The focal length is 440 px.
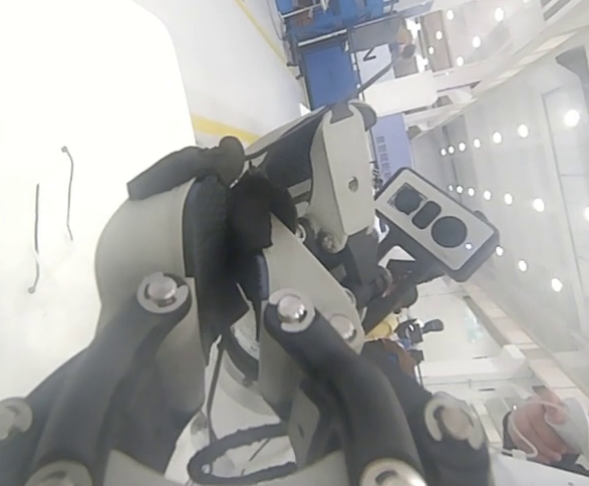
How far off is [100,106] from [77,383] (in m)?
0.488

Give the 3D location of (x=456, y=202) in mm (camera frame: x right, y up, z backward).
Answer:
(89, 26, -267)

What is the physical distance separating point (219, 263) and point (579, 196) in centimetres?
663.4

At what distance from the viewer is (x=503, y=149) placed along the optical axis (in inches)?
258.95

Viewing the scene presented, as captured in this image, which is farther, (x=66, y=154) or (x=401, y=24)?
(x=401, y=24)

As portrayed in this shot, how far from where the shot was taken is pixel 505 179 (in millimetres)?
6661

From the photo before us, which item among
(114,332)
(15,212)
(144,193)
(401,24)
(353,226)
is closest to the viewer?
(114,332)

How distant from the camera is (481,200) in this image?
6816mm

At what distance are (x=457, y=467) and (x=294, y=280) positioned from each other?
0.046m

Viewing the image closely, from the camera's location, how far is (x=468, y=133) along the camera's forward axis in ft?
21.786

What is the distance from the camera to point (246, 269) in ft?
0.402

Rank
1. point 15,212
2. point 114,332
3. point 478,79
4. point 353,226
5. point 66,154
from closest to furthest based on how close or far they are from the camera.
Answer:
point 114,332
point 353,226
point 15,212
point 66,154
point 478,79

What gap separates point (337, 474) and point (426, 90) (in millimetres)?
6630

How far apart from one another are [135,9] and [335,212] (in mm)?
609

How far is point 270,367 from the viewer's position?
3.86 inches

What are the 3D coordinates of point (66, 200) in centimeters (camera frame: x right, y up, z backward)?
(-22.1, 4.3, -40.3)

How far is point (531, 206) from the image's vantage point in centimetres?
664.0

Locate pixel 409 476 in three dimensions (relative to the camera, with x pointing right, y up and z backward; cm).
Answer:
(1.5, -3.1, -6.7)

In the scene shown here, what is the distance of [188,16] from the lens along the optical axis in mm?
2678

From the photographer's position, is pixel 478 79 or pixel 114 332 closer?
pixel 114 332

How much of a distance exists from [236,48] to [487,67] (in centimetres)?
401.4

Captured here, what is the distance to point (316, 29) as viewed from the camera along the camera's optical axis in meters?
5.125

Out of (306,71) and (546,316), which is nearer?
(306,71)
